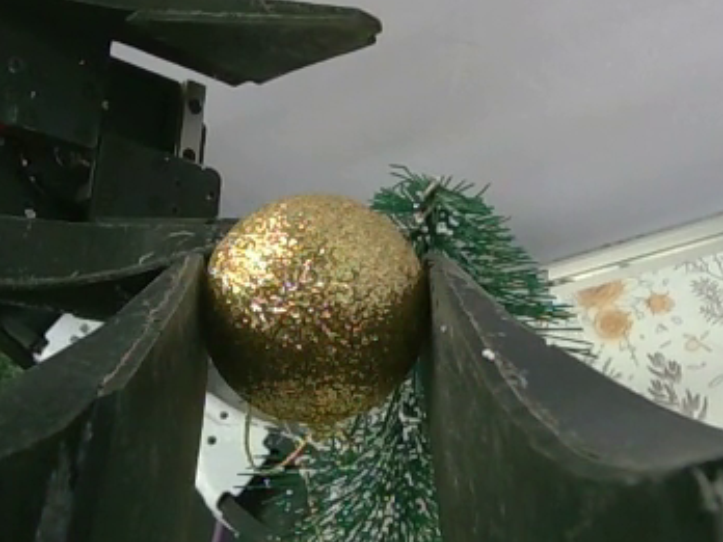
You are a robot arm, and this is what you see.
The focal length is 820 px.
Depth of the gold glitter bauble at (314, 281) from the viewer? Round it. 12 centimeters.
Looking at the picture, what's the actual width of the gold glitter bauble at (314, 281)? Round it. 3 centimeters.
